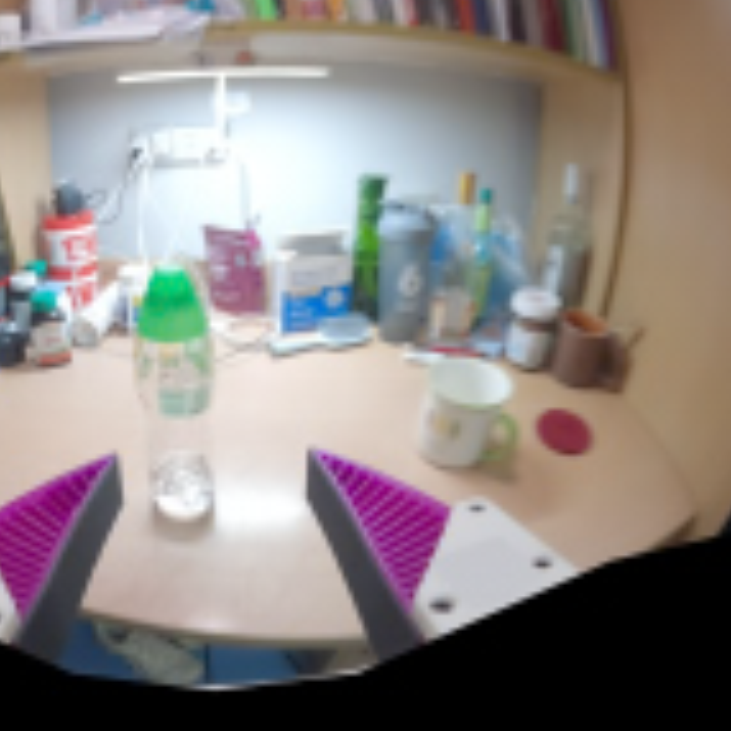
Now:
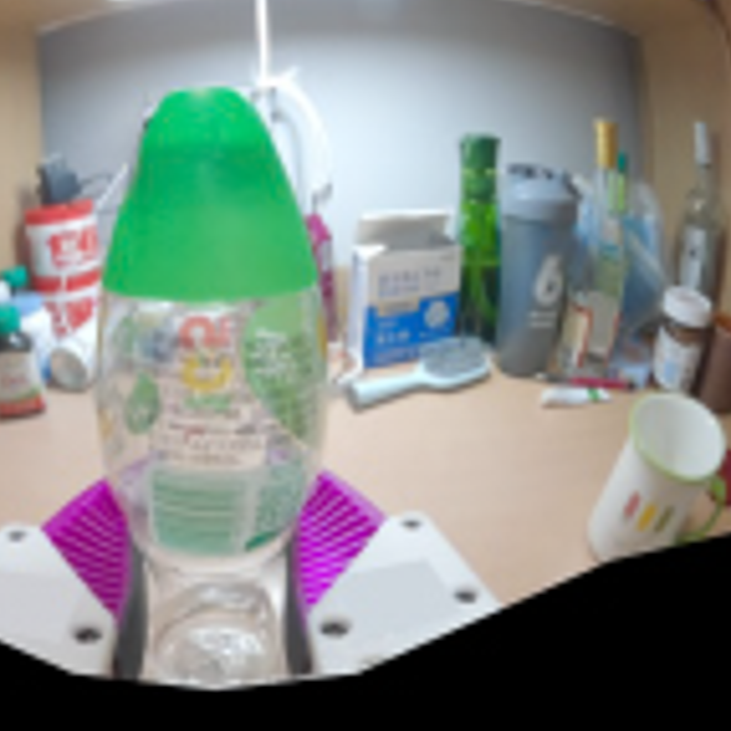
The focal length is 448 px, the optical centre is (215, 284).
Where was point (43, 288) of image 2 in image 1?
[60, 276]
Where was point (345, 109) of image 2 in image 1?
[282, 143]
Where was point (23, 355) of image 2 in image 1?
[59, 323]
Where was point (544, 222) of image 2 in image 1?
[406, 242]
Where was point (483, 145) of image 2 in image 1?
[374, 183]
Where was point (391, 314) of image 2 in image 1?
[300, 297]
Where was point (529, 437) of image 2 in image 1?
[387, 380]
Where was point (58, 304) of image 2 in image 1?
[73, 287]
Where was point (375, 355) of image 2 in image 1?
[290, 323]
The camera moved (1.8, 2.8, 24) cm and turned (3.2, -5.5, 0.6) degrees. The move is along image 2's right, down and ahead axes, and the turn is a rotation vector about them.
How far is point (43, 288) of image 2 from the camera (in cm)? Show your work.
Match in image 1: (60, 276)
Lens distortion: too large to triangulate
Depth by eye ≈ 56.2 cm
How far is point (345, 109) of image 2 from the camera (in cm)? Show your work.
Match in image 1: (282, 143)
Lens distortion: too large to triangulate
Depth by eye ≈ 62.5 cm
